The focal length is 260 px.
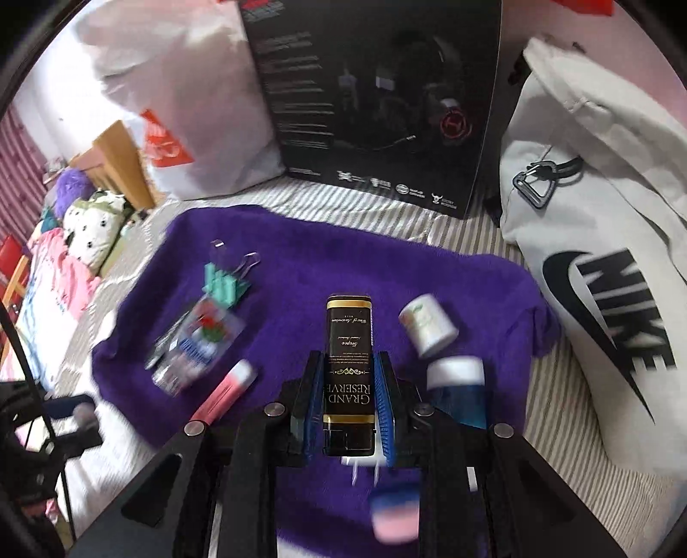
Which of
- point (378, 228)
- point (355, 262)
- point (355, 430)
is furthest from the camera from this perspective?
point (378, 228)

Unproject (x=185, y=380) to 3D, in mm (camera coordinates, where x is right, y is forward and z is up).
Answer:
(-122, 161, -65)

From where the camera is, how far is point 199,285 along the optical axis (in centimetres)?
22.7

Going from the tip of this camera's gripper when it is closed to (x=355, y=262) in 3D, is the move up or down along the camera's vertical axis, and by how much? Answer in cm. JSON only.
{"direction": "up", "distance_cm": 5.9}

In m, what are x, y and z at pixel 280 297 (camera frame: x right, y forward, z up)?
(-0.056, 0.210, -0.004)

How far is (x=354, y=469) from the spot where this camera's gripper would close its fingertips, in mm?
76

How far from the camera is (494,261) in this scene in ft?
0.543

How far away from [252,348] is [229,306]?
44mm

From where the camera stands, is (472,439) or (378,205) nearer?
(472,439)

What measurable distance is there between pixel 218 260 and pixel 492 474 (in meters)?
0.263

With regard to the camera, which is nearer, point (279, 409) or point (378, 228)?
point (279, 409)

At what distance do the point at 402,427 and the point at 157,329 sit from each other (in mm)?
246

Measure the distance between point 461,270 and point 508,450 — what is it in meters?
0.136

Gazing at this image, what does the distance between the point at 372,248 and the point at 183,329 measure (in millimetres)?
152

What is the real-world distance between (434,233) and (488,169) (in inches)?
3.40

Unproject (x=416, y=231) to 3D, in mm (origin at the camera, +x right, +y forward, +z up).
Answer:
(63, 239, 58)

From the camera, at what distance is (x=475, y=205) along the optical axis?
0.816 ft

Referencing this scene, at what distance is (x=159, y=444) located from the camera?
0.147m

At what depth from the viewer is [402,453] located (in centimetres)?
6.3

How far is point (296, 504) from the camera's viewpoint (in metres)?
0.130

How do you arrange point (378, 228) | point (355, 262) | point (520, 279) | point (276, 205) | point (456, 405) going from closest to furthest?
point (456, 405)
point (520, 279)
point (355, 262)
point (378, 228)
point (276, 205)

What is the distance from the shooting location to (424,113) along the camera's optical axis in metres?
0.164

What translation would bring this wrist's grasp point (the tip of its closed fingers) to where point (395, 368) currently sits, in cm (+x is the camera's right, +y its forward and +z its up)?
(3.0, 4.2, -1.5)

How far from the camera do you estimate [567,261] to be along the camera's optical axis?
13.4cm

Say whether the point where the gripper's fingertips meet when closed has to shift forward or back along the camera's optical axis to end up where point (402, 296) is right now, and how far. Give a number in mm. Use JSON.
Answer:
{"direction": "forward", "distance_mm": 65}

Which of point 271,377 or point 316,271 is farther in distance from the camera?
point 316,271

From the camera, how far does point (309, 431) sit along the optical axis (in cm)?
6.9
